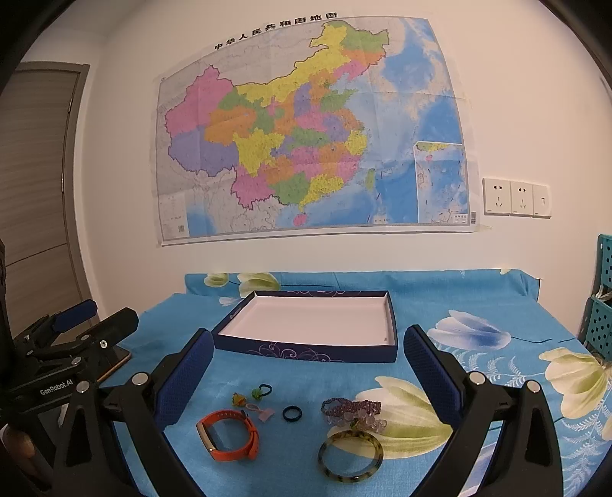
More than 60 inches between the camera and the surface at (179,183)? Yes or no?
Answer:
no
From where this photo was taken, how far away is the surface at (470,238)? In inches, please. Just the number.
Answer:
18.0
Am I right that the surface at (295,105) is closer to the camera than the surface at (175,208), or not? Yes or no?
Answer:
yes
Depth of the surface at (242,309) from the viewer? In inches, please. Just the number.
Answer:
18.4
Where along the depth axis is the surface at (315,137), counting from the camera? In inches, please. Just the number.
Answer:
19.0
